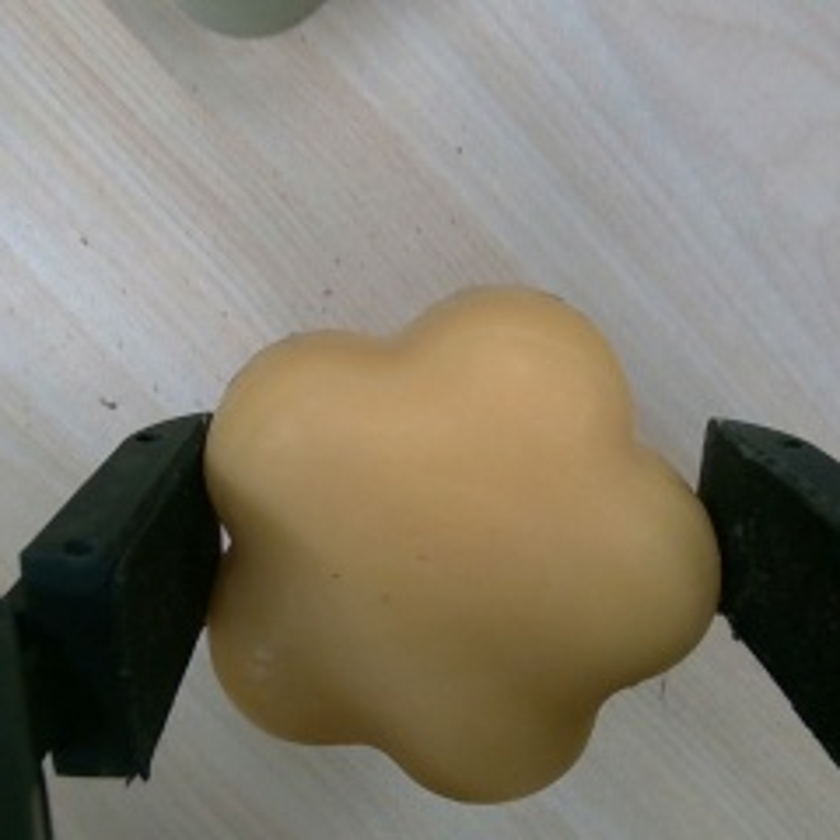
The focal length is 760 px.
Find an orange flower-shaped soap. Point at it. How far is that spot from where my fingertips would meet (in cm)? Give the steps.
Where the fingertips would meet: at (451, 463), depth ~ 11.2 cm
Orange flower-shaped soap: at (470, 572), depth ~ 7.5 cm
Ahead = object depth - fingertip depth = 7.5 - 11.2 = -3.7 cm
Right of the fingertips ~ -0.1 cm
Down from the fingertips ~ 0.9 cm
Total distance = sqrt(ahead**2 + right**2 + down**2) = sqrt((-3.7)**2 + (-0.1)**2 + 0.9**2) = 3.8 cm
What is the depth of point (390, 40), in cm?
16.7
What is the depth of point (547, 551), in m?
0.07
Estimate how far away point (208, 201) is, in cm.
17.1
